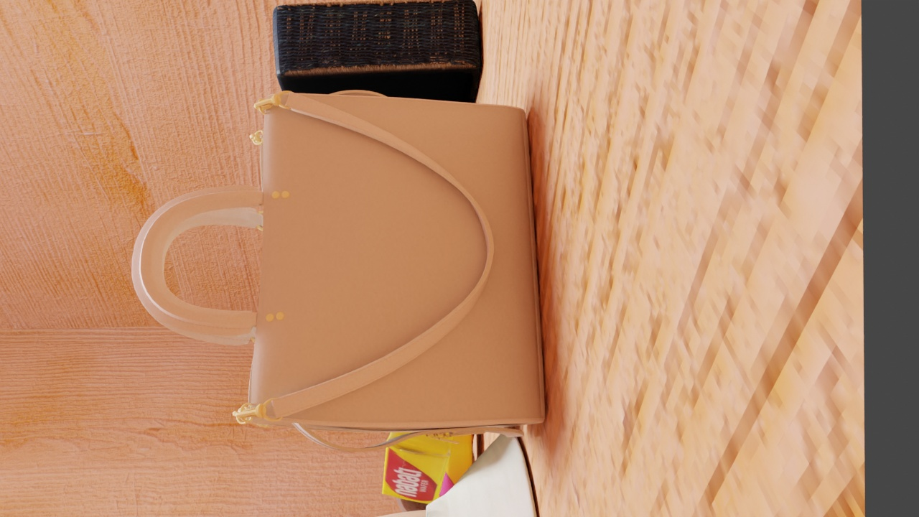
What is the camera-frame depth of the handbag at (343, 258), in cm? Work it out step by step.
Edge pixels: (130, 268), (535, 268)
Real size across the view: about 21.4 cm
Size in the image = 535 - 130 = 405 px
Focal length: about 660 px
Depth = focal length * real size / size in the image = 660 * 21.4 / 405 = 34.9 cm
